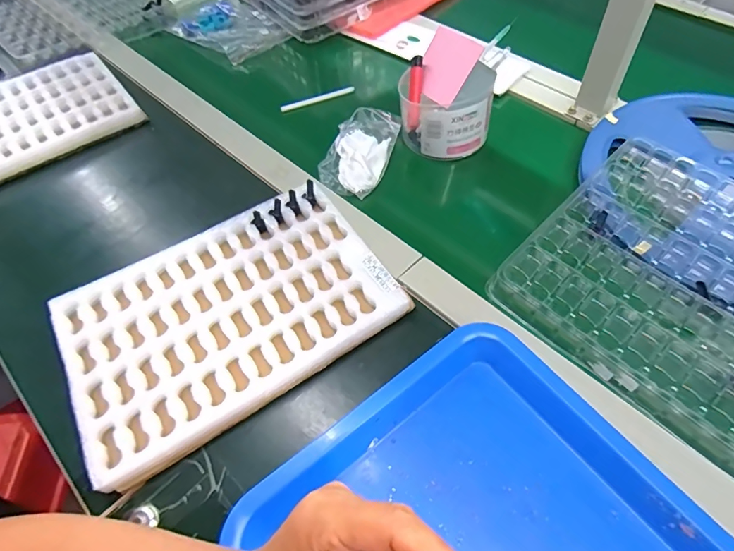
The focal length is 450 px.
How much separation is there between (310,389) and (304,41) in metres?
0.561

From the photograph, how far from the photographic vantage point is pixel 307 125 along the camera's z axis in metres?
0.849

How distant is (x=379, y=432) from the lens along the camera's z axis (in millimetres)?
353

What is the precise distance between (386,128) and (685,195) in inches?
13.65

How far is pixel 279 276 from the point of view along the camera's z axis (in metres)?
0.434

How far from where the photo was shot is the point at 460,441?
1.151 feet

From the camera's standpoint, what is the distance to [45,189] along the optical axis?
1.883 feet

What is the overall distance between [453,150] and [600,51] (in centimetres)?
20.6

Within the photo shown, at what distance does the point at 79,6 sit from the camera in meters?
0.779

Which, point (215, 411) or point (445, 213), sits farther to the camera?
point (445, 213)

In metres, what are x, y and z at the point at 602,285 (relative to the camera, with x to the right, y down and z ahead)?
(0.220, 0.009, 0.403)

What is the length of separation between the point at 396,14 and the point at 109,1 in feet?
1.590

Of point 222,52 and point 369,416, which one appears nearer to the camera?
point 369,416

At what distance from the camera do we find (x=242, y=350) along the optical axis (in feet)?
1.302

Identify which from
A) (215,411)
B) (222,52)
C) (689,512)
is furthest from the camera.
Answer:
(222,52)

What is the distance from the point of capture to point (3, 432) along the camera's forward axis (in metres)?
0.671

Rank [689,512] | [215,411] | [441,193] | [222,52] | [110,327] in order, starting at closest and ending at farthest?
[689,512] → [215,411] → [110,327] → [441,193] → [222,52]

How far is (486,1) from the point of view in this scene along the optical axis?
798mm

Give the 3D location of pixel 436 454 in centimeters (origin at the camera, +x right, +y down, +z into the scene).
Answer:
(5.5, 13.9, 34.8)

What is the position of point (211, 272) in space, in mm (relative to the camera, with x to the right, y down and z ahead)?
(-146, -3, 444)

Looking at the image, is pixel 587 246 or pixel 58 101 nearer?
pixel 587 246

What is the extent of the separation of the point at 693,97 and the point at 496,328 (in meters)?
0.446

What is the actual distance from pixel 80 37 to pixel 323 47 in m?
0.372
